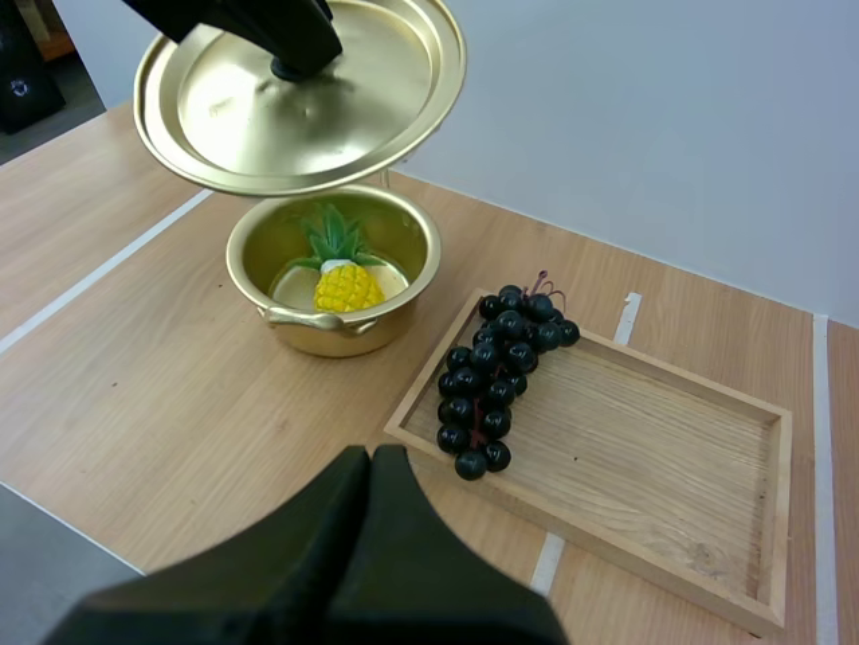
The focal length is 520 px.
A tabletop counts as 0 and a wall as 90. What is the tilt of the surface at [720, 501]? 0 degrees
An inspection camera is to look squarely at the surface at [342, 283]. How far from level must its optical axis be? 82 degrees
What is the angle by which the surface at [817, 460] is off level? 0 degrees
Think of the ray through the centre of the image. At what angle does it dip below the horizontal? 49 degrees
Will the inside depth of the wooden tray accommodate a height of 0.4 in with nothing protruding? yes
